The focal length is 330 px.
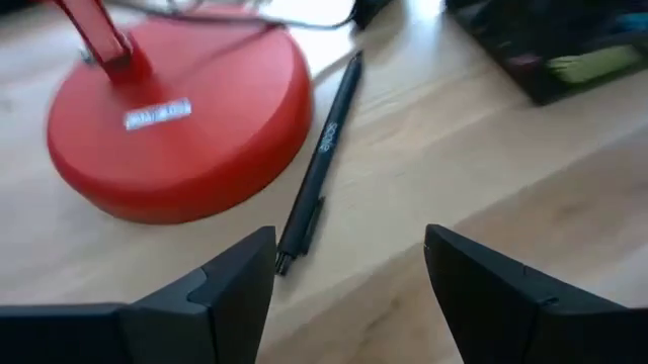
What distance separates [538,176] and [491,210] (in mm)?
32

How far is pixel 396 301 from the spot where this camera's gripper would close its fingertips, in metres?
0.04

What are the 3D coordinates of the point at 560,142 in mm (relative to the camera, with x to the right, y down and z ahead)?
(121, -22, 168)

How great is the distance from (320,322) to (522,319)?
8.8cm

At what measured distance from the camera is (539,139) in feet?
0.56

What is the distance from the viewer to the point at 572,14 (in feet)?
0.67

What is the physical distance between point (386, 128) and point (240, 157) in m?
0.08

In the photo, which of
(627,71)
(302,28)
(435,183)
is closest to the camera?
(435,183)

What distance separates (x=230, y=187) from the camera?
0.512 ft

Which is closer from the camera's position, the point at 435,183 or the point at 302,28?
the point at 435,183

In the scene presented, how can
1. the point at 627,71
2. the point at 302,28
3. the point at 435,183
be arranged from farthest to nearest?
the point at 302,28 → the point at 627,71 → the point at 435,183

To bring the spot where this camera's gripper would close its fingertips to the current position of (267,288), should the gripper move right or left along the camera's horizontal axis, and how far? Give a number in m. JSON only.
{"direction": "left", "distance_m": 0.027}

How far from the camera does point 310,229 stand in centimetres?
15.4

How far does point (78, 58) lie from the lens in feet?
0.79

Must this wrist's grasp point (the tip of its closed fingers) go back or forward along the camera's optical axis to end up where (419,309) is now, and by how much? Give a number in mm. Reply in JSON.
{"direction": "forward", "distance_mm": 24}

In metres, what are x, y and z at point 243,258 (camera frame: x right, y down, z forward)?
(-0.020, 0.018, 0.078)

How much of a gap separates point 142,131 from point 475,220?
0.17 metres

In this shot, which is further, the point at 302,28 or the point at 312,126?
the point at 302,28

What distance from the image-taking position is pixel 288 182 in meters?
0.17

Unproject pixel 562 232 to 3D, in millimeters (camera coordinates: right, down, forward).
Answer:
(105, 21, 145)

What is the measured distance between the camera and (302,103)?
0.17 metres

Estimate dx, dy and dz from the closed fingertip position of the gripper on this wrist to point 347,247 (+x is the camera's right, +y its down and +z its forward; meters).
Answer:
(0.000, 0.009, 0.041)

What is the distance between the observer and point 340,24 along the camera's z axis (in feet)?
0.74

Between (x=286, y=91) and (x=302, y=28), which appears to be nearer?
(x=286, y=91)

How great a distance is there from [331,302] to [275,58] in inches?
5.17

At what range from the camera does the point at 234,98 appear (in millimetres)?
168

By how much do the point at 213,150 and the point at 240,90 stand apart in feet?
0.13
